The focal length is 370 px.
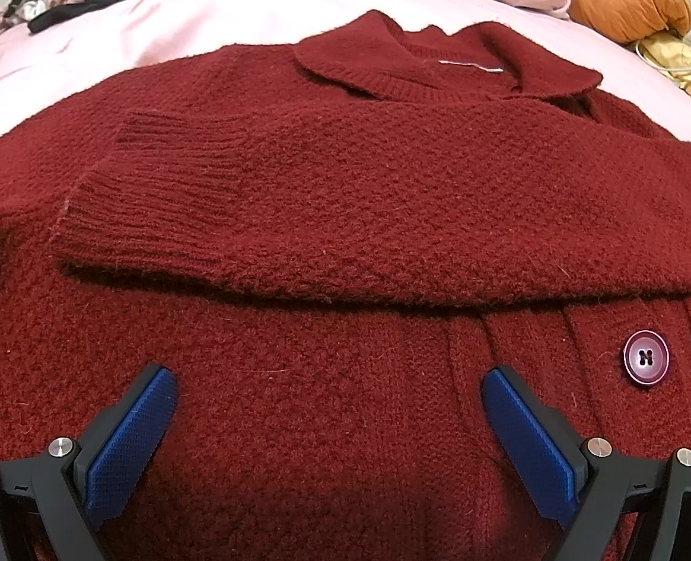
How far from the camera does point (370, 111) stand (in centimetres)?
15.5

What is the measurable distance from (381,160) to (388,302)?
63mm

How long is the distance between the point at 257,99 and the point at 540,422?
0.195 m

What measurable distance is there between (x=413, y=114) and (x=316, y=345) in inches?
4.73

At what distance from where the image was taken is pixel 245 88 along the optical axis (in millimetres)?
185

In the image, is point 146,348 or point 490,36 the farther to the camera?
point 490,36

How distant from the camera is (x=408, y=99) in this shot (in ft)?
0.619

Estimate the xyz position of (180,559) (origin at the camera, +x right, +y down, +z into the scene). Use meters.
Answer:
(-0.040, 0.071, 0.065)

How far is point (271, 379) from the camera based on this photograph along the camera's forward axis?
94 millimetres

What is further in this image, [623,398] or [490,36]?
[490,36]

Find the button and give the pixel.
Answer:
[646,357]

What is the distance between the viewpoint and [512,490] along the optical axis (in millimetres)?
80

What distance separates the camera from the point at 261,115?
0.155 meters

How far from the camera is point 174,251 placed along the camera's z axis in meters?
0.106

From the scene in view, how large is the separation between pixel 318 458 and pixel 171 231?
86mm

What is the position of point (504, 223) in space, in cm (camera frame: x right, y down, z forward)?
(6.1, -2.1, 12.8)

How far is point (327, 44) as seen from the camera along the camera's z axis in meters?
0.224

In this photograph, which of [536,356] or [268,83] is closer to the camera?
[536,356]

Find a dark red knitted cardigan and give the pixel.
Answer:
(330, 229)
